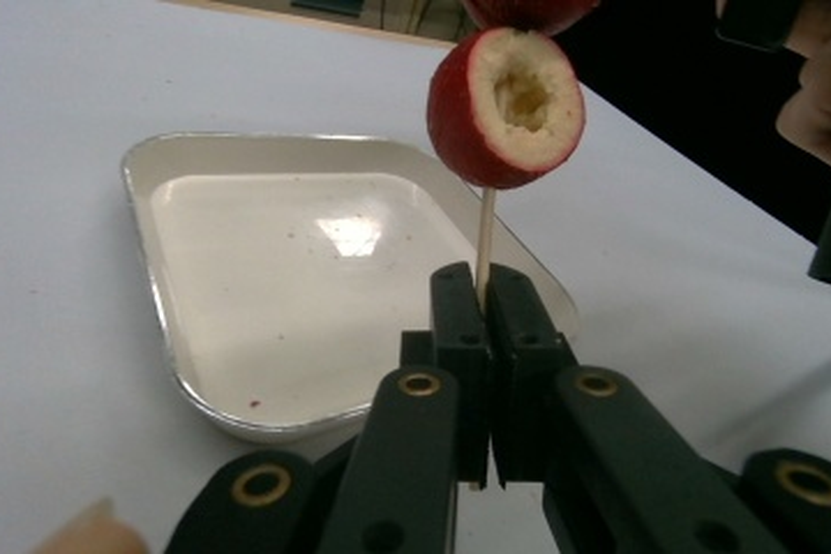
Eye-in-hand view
The real-world width of the fruit slice at pixel (506,109) is close to 2.6 cm.
Between the white foil-rimmed tray at pixel (301,227) and the fruit slice at pixel (506,109), the more distant from the lens is the white foil-rimmed tray.
